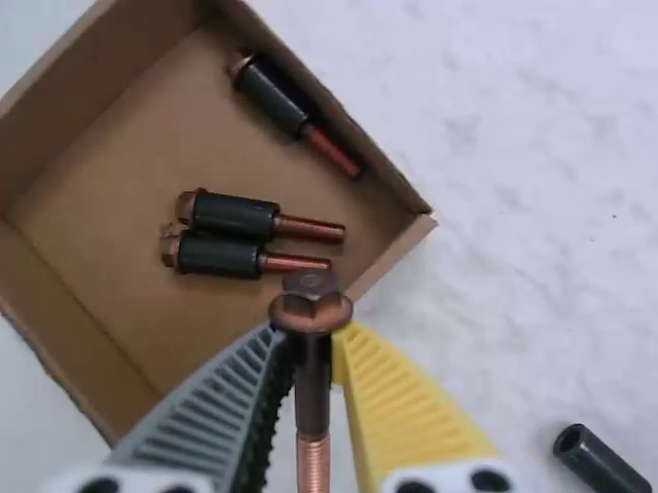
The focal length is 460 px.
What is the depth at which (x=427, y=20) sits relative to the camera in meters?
0.209

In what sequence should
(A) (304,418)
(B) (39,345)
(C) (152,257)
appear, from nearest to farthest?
(A) (304,418) < (B) (39,345) < (C) (152,257)

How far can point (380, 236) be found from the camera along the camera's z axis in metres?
0.209

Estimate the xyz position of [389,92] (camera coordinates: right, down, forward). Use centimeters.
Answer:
(2.7, -7.1, 21.1)

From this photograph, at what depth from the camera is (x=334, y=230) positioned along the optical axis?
205 mm

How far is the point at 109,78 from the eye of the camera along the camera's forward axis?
213 millimetres

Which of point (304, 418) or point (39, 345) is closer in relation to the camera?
point (304, 418)

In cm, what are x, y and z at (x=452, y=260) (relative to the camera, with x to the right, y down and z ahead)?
(5.5, 0.5, 20.7)

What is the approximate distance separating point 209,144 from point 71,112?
0.063 m

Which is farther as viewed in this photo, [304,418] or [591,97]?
[591,97]

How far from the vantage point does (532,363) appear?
7.97 inches

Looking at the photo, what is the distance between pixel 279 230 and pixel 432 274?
0.071 meters

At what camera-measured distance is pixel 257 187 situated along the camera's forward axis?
0.710 ft

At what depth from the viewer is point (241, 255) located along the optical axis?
7.88 inches

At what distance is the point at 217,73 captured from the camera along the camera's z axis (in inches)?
8.60

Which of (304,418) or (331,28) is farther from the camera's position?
(331,28)

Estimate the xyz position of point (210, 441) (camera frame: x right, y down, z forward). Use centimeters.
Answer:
(-2.2, 3.5, 8.4)

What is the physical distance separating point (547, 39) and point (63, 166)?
0.760 ft

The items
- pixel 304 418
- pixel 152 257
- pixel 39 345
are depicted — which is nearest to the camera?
pixel 304 418

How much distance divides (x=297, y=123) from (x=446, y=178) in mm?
70

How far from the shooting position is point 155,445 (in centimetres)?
8.3

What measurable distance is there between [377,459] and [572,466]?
149mm

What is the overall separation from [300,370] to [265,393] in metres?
0.026
